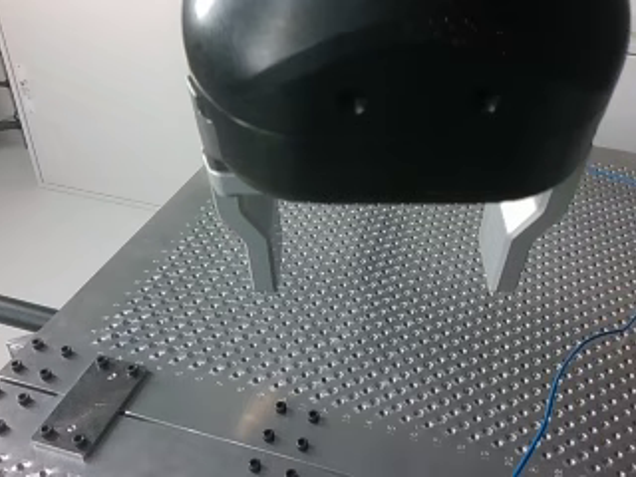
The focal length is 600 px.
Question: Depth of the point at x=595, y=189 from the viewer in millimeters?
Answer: It's 876 millimetres away.

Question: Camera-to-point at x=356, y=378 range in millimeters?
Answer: Roughly 560 millimetres.

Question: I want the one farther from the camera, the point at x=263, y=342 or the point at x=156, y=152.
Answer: It's the point at x=156, y=152.

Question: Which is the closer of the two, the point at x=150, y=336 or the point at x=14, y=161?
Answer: The point at x=150, y=336 is the nearer one.

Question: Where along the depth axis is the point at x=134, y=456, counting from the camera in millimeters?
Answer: The point at x=134, y=456 sits about 484 millimetres away.

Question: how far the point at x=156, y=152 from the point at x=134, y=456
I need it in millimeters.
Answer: It's about 1491 millimetres.

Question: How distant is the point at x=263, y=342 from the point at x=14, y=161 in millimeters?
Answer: It comes to 2010 millimetres.

